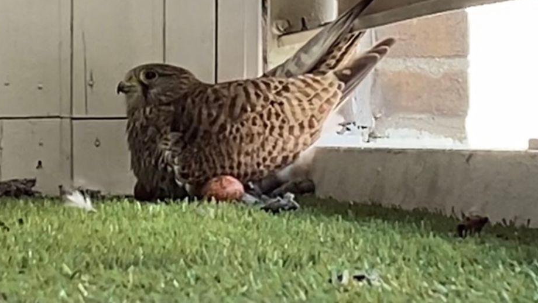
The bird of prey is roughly 0.1 metres across.
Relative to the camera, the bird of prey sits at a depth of 1.3 metres.
